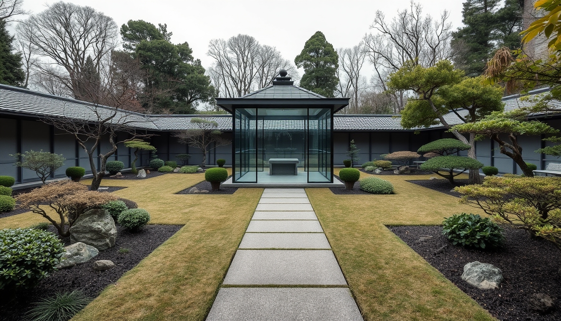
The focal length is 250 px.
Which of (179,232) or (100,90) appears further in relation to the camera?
(100,90)

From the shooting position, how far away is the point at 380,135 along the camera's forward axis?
18.8m

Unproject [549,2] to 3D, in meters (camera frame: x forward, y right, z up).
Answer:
(1.42, 1.51, 0.89)

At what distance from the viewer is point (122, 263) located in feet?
11.8

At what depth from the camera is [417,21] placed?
74.4 ft

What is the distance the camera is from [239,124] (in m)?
10.6

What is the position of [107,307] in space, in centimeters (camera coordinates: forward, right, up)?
(261, -179, -152)

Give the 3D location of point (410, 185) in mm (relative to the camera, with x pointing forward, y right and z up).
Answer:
(10602, 5442, -1060)

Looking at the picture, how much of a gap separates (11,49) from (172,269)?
2488 cm

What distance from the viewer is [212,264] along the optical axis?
3.56 m

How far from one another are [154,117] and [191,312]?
20240 mm

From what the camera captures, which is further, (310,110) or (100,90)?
(310,110)

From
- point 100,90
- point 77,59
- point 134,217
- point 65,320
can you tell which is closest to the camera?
point 65,320

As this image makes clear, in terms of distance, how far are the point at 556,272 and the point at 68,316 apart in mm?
5602

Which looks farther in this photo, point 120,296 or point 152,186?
point 152,186

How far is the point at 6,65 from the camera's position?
1739cm

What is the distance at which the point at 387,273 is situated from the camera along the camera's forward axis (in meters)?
3.33

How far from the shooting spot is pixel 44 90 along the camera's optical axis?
64.8 feet

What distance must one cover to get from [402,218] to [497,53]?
3.75 meters

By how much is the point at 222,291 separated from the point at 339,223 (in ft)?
10.5

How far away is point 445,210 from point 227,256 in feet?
19.0

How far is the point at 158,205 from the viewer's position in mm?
7070

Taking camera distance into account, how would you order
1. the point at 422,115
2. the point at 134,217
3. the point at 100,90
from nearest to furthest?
the point at 134,217, the point at 100,90, the point at 422,115
